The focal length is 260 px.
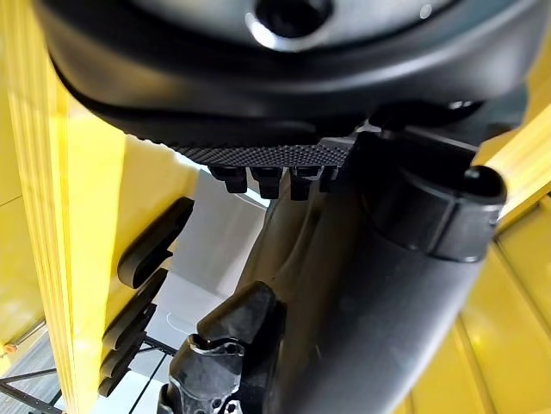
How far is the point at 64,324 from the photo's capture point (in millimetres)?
523

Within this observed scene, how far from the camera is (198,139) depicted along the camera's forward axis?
6.8cm

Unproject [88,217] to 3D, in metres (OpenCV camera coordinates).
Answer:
(-0.298, -0.004, 0.385)

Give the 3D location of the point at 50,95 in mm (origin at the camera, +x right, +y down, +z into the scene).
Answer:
(-228, -119, 243)

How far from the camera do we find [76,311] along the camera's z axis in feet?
1.707

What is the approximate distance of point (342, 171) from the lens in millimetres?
68

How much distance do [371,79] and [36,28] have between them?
1.011 ft

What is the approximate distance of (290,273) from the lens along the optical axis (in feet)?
0.533

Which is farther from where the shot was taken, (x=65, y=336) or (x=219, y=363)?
(x=65, y=336)

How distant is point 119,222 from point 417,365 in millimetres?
540

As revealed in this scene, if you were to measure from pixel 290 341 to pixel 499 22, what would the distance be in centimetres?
8.2

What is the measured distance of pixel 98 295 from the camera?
22.45 inches

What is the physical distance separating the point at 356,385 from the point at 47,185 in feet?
1.293

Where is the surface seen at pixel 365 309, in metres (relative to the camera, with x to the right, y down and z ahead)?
(0.018, 0.021, 0.063)

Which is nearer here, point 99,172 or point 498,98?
point 498,98

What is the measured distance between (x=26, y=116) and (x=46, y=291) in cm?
34.2

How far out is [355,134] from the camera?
0.228 ft

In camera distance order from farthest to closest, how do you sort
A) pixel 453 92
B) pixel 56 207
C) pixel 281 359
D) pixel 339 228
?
pixel 56 207
pixel 281 359
pixel 339 228
pixel 453 92

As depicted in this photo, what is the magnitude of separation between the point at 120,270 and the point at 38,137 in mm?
385

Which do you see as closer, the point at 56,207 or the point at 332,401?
the point at 332,401

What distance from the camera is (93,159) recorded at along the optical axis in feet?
1.078

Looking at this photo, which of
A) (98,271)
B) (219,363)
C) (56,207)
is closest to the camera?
(219,363)

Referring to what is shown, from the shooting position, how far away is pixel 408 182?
49 millimetres
